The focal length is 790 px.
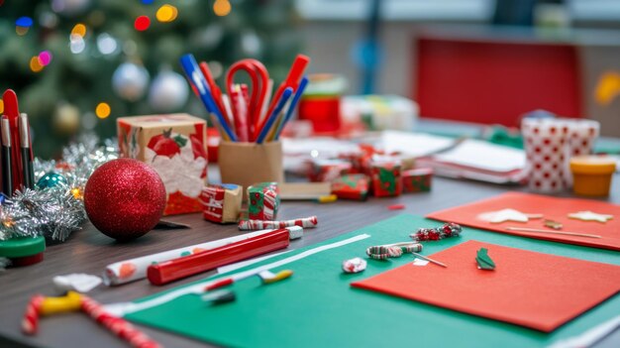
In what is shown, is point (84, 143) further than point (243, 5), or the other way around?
point (243, 5)

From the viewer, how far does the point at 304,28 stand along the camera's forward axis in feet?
15.6

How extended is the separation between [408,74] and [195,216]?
11.2 feet

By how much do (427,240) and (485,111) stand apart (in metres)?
2.44

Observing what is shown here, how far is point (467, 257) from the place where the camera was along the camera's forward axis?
1.00m

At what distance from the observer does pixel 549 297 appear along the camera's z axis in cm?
85

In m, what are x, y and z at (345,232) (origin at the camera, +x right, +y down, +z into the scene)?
(0.05, 0.08, 1.13)

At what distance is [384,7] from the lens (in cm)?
454

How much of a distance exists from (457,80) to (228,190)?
249 cm

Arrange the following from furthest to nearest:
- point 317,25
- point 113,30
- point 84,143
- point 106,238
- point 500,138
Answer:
point 317,25, point 113,30, point 500,138, point 84,143, point 106,238

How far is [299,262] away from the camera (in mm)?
970

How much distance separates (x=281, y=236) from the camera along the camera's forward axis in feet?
3.41

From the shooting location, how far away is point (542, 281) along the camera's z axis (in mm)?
908

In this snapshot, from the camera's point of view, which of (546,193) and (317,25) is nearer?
(546,193)

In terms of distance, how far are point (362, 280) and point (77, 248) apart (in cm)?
38

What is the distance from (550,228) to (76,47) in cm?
193

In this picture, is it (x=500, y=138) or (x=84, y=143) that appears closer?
(x=84, y=143)

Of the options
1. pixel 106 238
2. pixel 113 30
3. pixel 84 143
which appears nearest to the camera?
pixel 106 238

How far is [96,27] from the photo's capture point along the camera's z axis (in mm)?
2779

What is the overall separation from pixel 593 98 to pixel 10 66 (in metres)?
2.08

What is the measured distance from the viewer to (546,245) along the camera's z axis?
1.08m

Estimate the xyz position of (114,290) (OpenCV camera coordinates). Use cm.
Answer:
(-22, 13, 87)

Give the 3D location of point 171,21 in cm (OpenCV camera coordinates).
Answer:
(-52, -58, 297)
